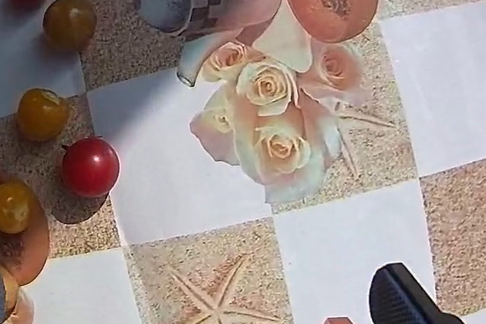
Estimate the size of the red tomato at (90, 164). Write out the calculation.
Actual size ≈ 2.2 cm
Edge pixels: (90, 138), (90, 197)
Apparent size = 197 − 138 = 59 px
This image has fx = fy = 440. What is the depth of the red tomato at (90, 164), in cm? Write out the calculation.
Depth = focal length × actual size ÷ apparent size = 440 × 2.2 ÷ 59 = 16.4 cm
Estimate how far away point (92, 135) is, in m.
0.179
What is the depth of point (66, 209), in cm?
17.9
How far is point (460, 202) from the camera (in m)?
0.154
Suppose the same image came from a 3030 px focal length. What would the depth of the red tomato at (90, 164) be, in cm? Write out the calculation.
Depth = focal length × actual size ÷ apparent size = 3030 × 2.2 ÷ 59 = 113.0 cm
